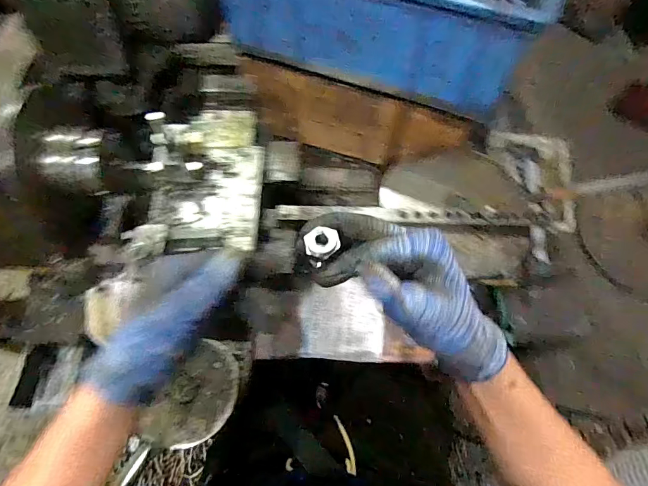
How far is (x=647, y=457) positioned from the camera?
0.570m

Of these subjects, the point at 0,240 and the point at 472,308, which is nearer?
the point at 472,308

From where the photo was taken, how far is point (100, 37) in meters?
0.596

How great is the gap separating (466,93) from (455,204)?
139mm

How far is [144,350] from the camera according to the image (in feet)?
0.844

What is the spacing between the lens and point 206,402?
0.380 metres

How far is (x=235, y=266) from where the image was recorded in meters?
0.268

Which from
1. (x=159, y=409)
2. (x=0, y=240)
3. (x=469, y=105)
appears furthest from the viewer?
(x=0, y=240)

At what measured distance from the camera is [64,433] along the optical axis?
25.8 centimetres

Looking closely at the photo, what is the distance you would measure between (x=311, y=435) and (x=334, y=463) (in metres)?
0.046

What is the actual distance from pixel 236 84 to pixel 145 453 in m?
0.451

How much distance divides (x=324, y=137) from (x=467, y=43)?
0.956 ft

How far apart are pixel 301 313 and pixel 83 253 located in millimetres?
286

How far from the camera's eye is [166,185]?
0.435m

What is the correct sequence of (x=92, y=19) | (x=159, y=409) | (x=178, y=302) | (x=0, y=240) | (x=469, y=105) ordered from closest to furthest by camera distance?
1. (x=178, y=302)
2. (x=159, y=409)
3. (x=469, y=105)
4. (x=92, y=19)
5. (x=0, y=240)

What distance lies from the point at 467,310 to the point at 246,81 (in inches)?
17.52

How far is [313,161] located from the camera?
727mm

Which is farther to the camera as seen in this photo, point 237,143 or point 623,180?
point 623,180

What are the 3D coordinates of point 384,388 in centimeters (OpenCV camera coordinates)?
(9.3, 22.3, 61.1)

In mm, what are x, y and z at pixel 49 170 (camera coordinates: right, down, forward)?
(-277, -73, 401)

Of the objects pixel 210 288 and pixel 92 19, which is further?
pixel 92 19

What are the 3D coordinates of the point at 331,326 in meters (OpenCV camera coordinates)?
(0.010, 0.119, 0.566)

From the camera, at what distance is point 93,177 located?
1.334 feet
